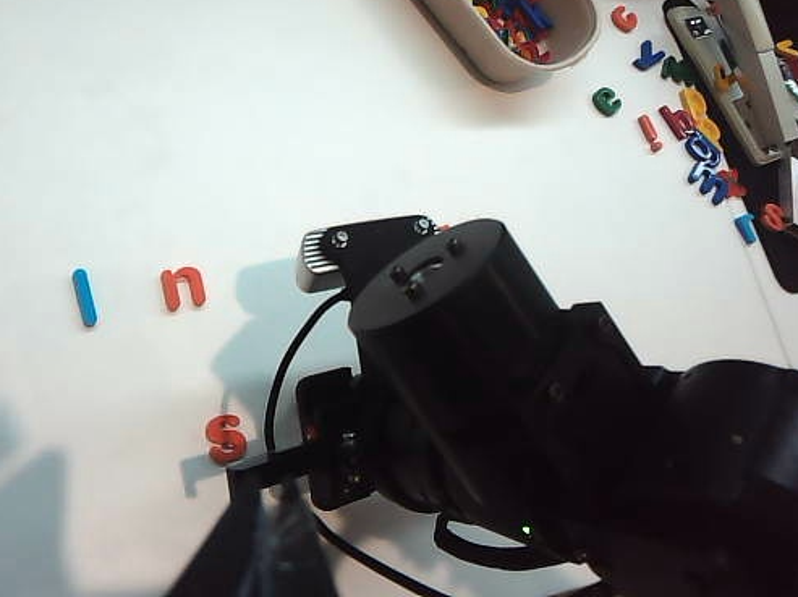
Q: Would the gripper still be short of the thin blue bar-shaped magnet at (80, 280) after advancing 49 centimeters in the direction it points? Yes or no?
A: No.
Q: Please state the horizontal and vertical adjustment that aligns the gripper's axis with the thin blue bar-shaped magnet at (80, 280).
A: Left: 5.3 inches, down: 5.8 inches.
